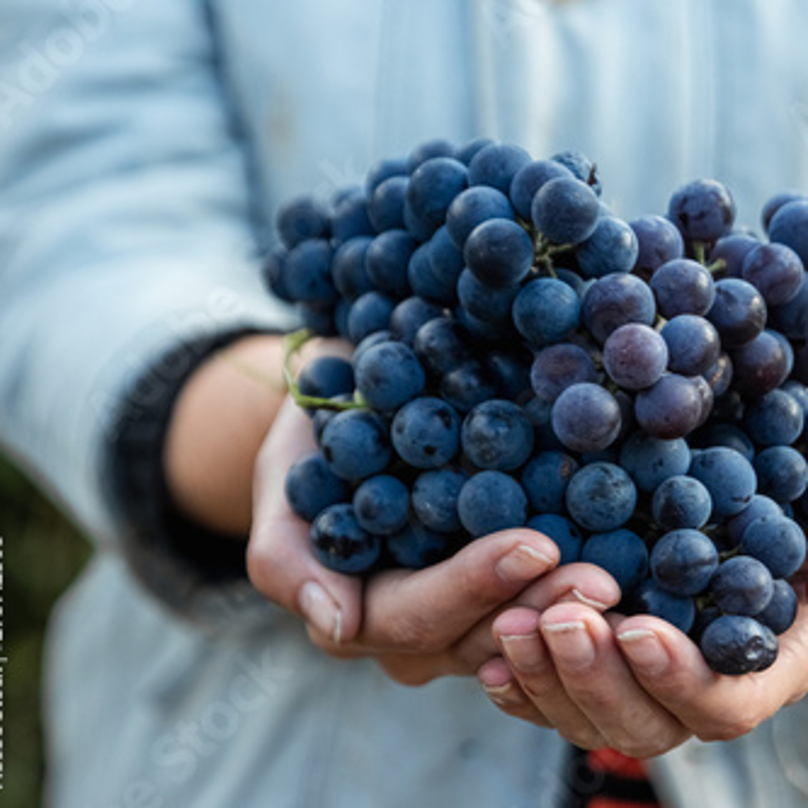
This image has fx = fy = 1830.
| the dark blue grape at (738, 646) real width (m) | 0.022 |
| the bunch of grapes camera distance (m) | 0.518 |
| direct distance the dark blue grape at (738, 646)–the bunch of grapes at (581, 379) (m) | 0.087 |
